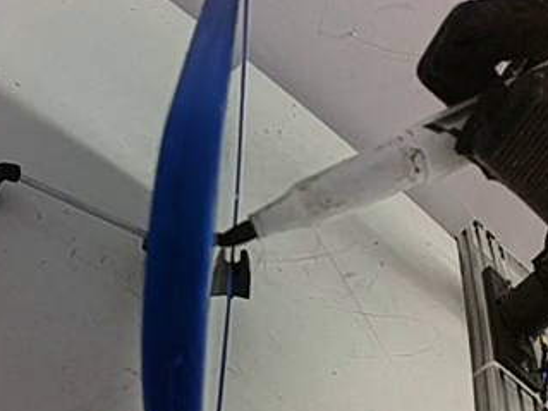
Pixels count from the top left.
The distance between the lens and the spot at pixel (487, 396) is 51.3 cm.
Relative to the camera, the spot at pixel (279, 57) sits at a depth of 77.1 cm.
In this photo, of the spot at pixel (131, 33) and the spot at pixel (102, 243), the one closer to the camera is the spot at pixel (102, 243).
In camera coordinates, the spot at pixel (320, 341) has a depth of 41.5 cm.
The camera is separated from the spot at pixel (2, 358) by 23.9 cm.
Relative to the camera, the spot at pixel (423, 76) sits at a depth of 9.8 cm.
